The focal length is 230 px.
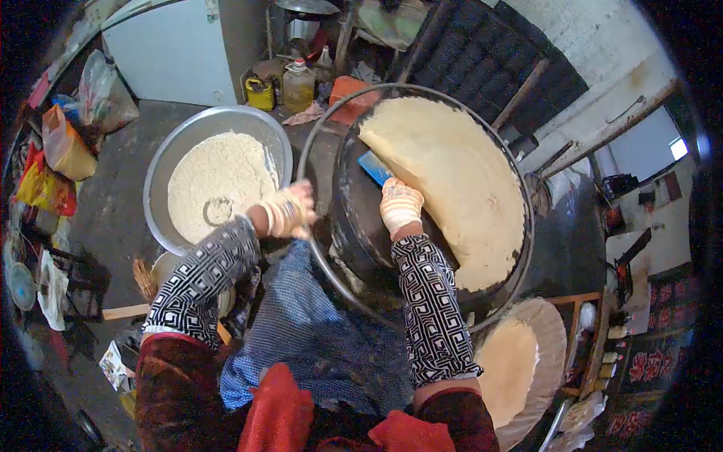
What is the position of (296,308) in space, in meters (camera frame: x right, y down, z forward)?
(-0.125, 0.183, 0.468)

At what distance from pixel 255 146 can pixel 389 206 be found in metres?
0.628

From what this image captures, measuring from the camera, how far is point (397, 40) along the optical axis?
898mm

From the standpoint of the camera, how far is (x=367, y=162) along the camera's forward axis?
19.38 inches

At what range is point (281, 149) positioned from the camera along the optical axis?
678mm

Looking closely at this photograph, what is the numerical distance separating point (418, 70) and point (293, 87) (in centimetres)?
65.6

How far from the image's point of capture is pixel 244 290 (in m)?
0.742

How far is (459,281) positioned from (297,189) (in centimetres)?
40.8

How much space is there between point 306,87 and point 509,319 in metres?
1.437

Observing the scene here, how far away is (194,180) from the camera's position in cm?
70.1

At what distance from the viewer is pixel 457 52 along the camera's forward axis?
844 millimetres

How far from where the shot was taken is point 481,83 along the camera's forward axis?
2.949 feet

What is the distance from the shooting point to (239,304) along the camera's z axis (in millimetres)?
729

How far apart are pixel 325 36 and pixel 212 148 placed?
85.0 centimetres

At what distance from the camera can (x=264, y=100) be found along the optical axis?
41.00 inches

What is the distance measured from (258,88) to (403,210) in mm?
1056

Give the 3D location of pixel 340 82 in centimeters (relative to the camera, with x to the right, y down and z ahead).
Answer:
(-7.5, -78.1, 110.2)

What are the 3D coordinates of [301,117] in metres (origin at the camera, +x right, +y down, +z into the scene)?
(-0.283, -0.572, 1.127)
